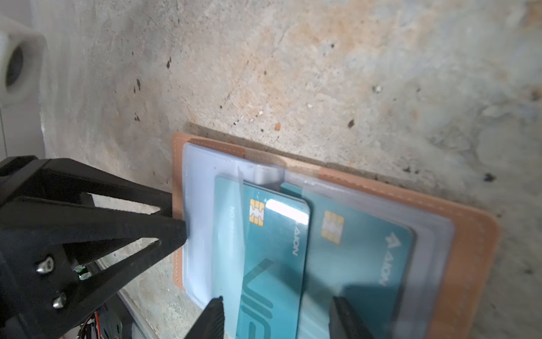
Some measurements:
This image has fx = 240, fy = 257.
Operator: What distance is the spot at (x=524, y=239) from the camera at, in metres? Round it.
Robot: 0.07 m from the camera.
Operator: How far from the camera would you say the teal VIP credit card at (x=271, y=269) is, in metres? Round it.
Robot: I'd say 0.12 m.
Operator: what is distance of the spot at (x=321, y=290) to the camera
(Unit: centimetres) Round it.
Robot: 10 cm, roughly.
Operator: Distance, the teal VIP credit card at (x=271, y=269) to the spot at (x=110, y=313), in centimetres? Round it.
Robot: Roughly 26 cm.
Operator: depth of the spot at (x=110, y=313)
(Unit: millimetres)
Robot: About 276 mm from the camera.
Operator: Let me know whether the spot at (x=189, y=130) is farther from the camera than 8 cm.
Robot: Yes
